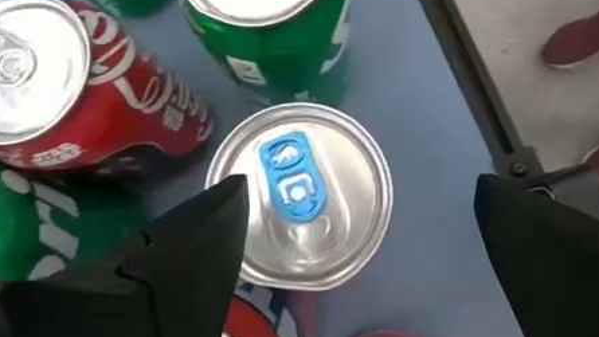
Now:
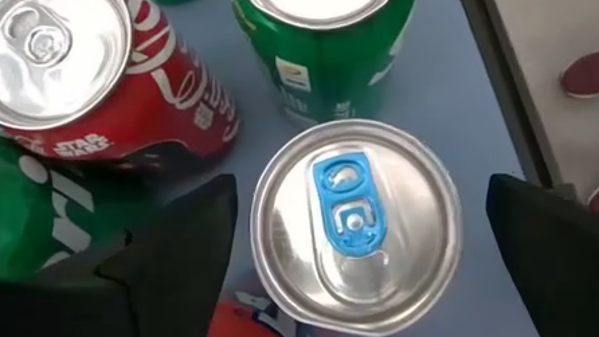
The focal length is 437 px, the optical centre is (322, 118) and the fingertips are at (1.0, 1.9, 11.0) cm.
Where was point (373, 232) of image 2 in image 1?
[315, 200]
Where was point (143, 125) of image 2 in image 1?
[111, 131]
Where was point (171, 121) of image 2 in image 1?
[139, 125]
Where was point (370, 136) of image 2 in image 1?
[306, 116]
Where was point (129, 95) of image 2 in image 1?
[94, 105]
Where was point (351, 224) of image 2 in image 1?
[295, 195]
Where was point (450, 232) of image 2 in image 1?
[384, 196]
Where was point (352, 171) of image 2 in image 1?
[293, 148]
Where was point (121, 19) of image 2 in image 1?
[80, 36]
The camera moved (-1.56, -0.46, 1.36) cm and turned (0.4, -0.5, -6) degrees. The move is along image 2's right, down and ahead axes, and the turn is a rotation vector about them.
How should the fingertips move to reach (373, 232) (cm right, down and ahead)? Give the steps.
Match in image 1: (315, 200)
Lens distortion: small
Corrected for the turn = (315, 200) rotated by (-0.4, 0.5, 6) degrees = (310, 202)
Parallax in x = 310 − 373 = -63 px
Pixels from centre = 310 − 322 = -12 px
Depth = (focal length × move right − pixels from centre × move ahead) / parallax = (437 × (-1.56) − (-12) × 1.36) / (-63) = (-681.72 − (-16.32)) / (-63) = -665.4 / (-63) = 10.6 cm
Right of the camera = (x − centre x) × depth / focal length = (373 − 322) × 10.6 / 437 = 1.2 cm
Down from the camera = (y − centre y) × depth / focal length = (232 − 118) × 10.6 / 437 = 2.8 cm
From the fingertips = (right, down, depth) − fingertips = (1.2, 2.8, 10.6) − (1.0, 1.9, 11.0) = (0.2, 0.9, -0.4) cm
Between the fingers? yes
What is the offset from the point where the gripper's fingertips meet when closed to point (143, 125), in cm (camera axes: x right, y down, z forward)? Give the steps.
Match in image 1: (111, 131)
Lens distortion: small
Corrected for the turn = (111, 131) rotated by (-0.4, 0.5, 6) degrees = (115, 112)
Parallax in x = 115 − 143 = -28 px
Pixels from centre = 115 − 322 = -207 px
Depth = (focal length × move right − pixels from centre × move ahead) / parallax = (437 × (-1.56) − (-207) × 1.36) / (-28) = (-681.72 − (-281.52)) / (-28) = -400.2 / (-28) = 14.3 cm
Right of the camera = (x − centre x) × depth / focal length = (143 − 322) × 14.3 / 437 = -5.9 cm
Down from the camera = (y − centre y) × depth / focal length = (125 − 118) × 14.3 / 437 = 0.2 cm
From the fingertips = (right, down, depth) − fingertips = (-5.9, 0.2, 14.3) − (1.0, 1.9, 11.0) = (-6.9, -1.7, 3.3) cm
Between the fingers? no
